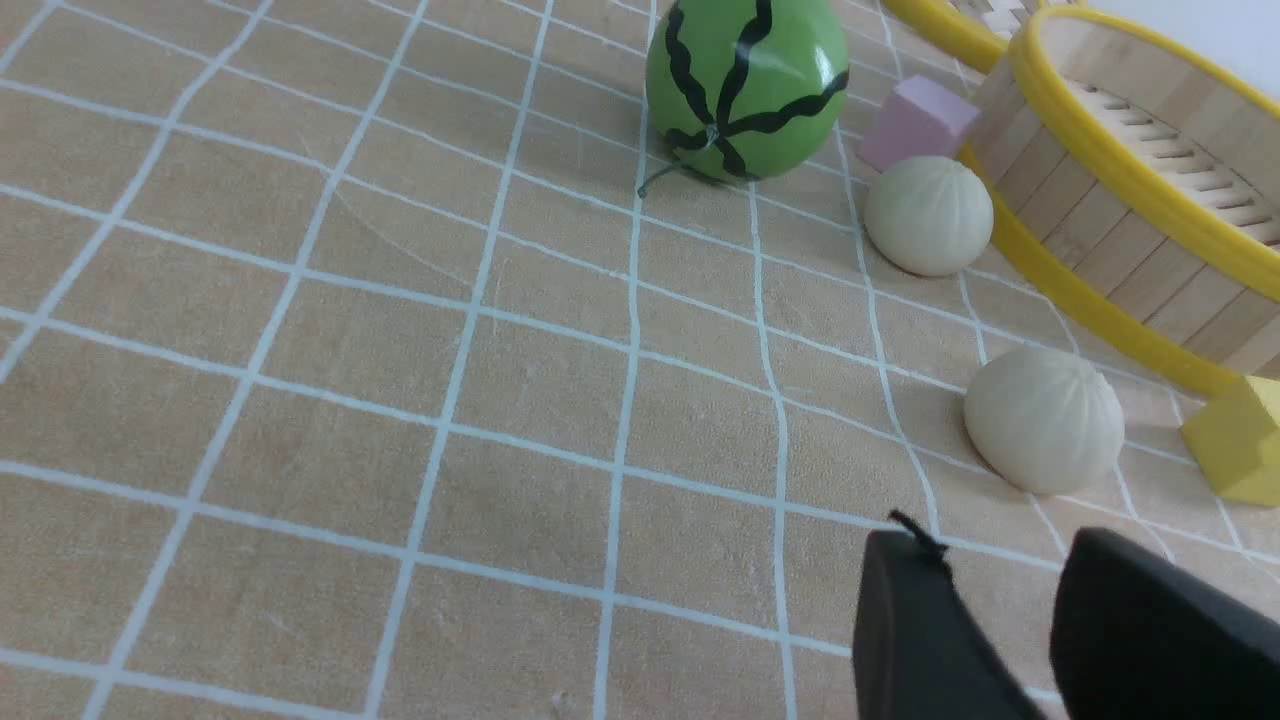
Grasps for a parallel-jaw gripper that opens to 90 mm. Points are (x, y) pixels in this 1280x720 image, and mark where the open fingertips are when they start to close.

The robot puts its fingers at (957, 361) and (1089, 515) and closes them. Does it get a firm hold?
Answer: Yes

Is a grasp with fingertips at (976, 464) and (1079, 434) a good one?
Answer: Yes

